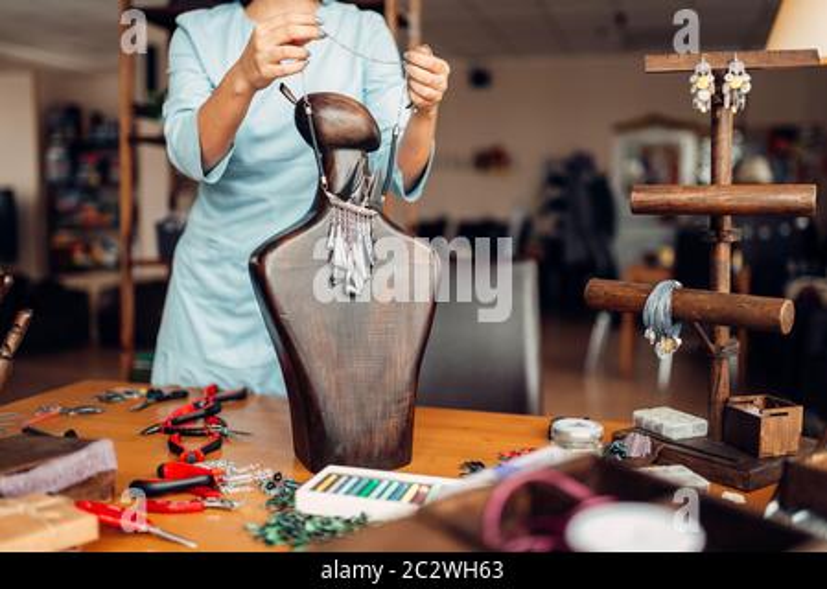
Work out how far the wooden stand at column 719, row 264 is from the camera's viewpoint. In feet, please. No need to be exact. Spell it out.
=> Five feet
Report the depth value at the handmade necklace at column 360, row 201. In feet, please. No need to be exact. Spell it out.
=> Five feet
What is the range offset of point column 221, row 354 behind point column 750, row 59 in feet? No need to be exact. Spell it out.
=> One foot
Looking at this photo, what's the depth of the wooden dowel rod at column 697, row 306 in feet? No need to be exact. Spell it out.
=> Four feet
quick q: point column 691, row 203 under 10 feet from the cam? Yes or no?
=> Yes
So how far away from us is point column 314, row 118 in this picture in feet? No need to be exact. Spell it out.
=> Four feet
Say how far point column 750, row 59 is from the wooden dowel rod at column 697, row 306. In feet, please. No need to be exact. Spell it out.
=> One foot
